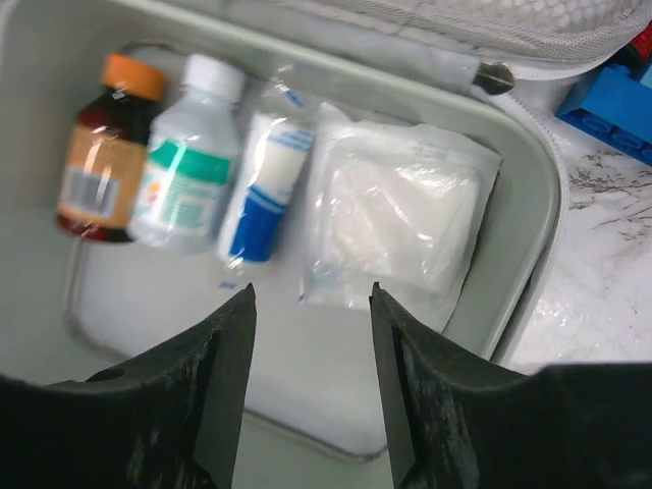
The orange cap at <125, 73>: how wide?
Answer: 1.6 cm.
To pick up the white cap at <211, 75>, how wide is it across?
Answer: 1.7 cm.
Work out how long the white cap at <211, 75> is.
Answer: 2.8 cm.
